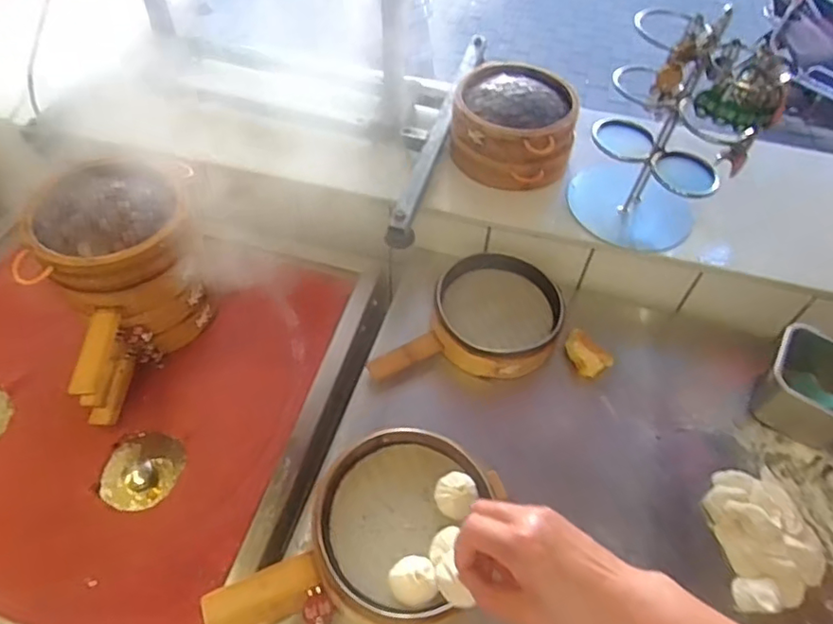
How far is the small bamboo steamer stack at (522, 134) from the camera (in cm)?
90.3
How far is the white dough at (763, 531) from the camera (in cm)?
67.1
